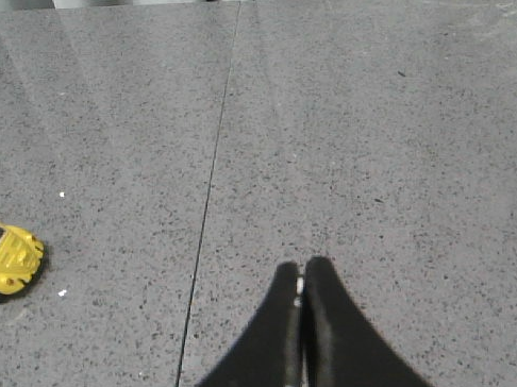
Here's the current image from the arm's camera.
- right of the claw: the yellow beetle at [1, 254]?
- No.
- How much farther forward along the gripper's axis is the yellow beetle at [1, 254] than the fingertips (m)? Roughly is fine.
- About 0.18 m.
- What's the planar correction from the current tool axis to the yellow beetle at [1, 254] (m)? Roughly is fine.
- Left by 0.18 m; down by 0.09 m.
